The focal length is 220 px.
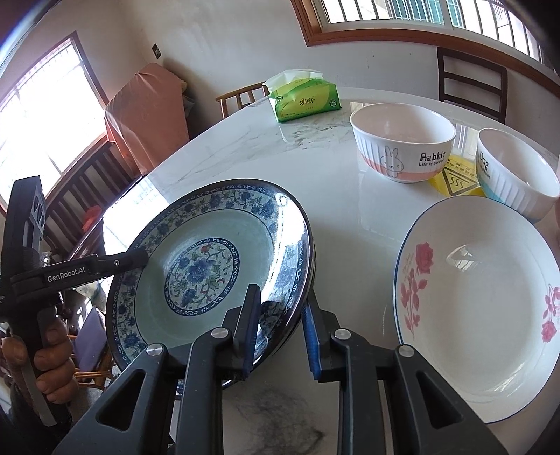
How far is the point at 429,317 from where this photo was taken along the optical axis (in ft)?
0.369

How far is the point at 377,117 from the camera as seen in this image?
0.204 m

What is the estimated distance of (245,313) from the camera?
0.307 ft

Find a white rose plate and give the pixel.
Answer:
[480,308]

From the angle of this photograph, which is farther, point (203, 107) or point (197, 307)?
point (203, 107)

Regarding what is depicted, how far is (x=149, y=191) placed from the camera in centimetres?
38.8

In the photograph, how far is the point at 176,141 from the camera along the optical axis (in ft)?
5.669

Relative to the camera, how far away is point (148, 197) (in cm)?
36.6

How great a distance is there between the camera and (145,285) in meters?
0.168

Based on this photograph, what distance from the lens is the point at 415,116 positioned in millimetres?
184

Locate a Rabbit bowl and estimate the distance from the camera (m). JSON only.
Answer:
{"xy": [403, 147], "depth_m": 0.143}

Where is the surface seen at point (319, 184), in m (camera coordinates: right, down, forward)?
(0.044, -0.059, 0.229)

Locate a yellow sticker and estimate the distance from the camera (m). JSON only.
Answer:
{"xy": [455, 179], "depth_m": 0.175}

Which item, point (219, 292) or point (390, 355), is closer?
point (390, 355)

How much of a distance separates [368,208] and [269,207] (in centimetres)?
9.4

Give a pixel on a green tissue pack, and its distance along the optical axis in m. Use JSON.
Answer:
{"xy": [305, 98], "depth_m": 0.342}

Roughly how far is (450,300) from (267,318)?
0.129 m

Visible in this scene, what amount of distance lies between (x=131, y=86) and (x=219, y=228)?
2332 millimetres

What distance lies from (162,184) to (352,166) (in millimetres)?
356

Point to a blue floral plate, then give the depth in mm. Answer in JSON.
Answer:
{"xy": [210, 259], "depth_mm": 170}

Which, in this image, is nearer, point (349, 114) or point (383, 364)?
point (383, 364)

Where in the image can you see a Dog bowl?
(515, 172)

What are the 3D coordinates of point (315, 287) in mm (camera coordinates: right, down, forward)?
(27, 37, 156)
